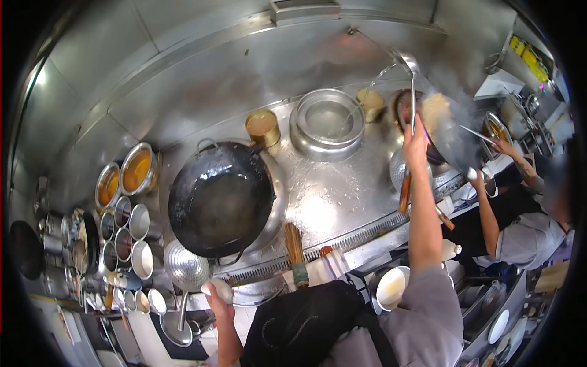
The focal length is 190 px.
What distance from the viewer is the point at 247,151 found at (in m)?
0.756

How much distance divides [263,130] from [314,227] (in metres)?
0.483

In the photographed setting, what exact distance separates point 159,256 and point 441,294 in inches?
39.81

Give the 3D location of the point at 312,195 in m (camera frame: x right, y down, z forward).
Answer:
(0.086, 0.058, 0.832)

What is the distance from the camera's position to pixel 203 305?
2.014 feet

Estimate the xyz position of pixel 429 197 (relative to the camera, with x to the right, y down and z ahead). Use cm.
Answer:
(32.6, 3.7, 36.2)

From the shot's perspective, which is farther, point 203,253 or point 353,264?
point 353,264

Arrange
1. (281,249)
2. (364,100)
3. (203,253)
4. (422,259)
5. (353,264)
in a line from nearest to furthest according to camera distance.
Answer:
(422,259) < (203,253) < (353,264) < (281,249) < (364,100)

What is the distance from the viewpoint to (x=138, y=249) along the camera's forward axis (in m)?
0.617

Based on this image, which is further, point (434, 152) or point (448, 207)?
point (448, 207)

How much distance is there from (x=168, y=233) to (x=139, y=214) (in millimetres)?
199

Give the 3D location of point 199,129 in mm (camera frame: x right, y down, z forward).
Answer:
(-514, -292, 917)

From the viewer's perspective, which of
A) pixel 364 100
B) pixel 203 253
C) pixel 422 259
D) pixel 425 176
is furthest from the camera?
pixel 364 100

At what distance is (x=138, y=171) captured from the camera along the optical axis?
2.650 feet

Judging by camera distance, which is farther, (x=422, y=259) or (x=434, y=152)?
(x=434, y=152)

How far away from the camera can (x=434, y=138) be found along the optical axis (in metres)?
0.693

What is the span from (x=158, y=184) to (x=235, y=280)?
0.649 metres

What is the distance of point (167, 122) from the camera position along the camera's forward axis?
0.838m

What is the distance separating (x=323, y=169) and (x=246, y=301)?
0.671 metres

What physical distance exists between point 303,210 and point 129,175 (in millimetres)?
978

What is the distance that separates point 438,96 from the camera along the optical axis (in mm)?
668

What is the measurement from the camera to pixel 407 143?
419mm

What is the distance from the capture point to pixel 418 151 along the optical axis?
39.2cm
